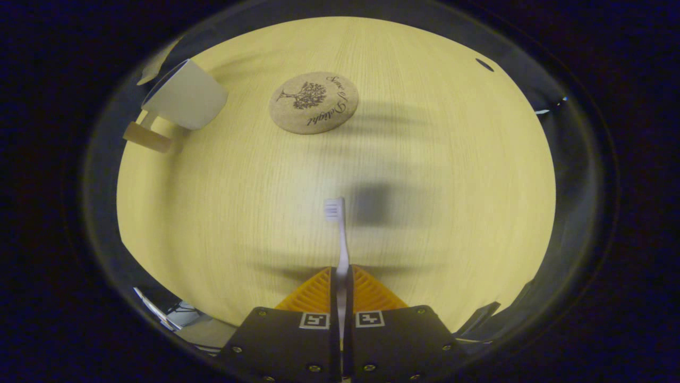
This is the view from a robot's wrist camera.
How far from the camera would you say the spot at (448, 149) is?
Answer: ~14.5cm.
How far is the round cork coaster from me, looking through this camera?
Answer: ~16.4cm.
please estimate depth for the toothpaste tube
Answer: Not in frame.
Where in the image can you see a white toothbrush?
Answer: (343, 254)
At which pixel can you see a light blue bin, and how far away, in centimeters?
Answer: Not in frame.
